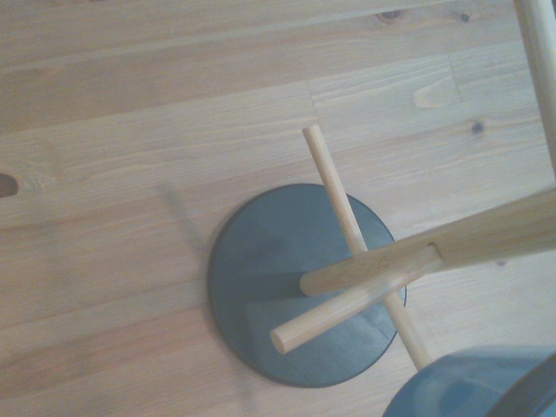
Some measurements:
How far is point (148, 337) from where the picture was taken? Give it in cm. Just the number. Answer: 41.9
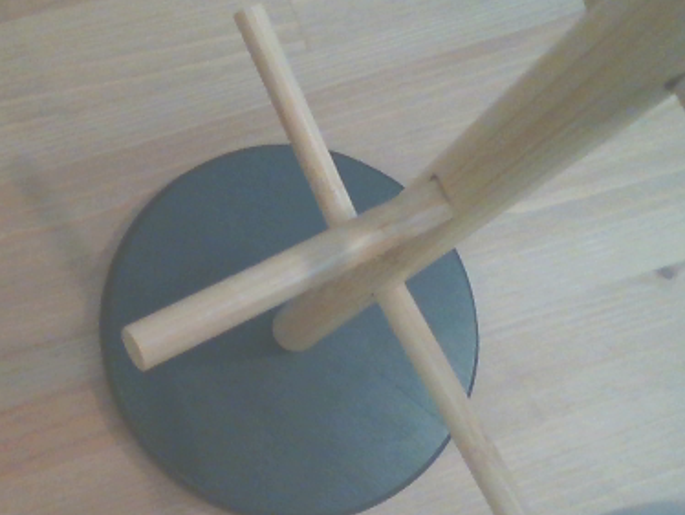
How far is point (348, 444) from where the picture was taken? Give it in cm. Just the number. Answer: 44.2
